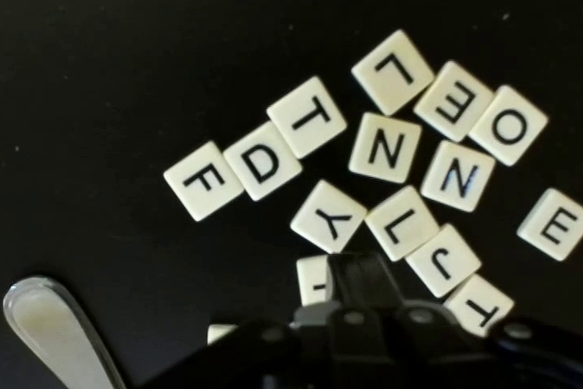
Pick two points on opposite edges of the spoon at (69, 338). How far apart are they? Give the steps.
True size: about 2.2 cm
Edges: (42, 362), (90, 321)
Size in pixels = sqrt((90 - 42)^2 + (362 - 321)^2) = 63 px
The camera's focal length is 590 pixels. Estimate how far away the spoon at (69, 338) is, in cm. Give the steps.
Depth = focal length * true size / size in pixels = 590 * 2.2 / 63 = 20.6 cm
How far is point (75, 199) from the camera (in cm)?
18.6
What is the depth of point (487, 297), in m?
0.199
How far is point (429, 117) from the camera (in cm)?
18.3
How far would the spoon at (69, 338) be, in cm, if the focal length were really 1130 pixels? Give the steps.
Depth = focal length * true size / size in pixels = 1130 * 2.2 / 63 = 39.5 cm
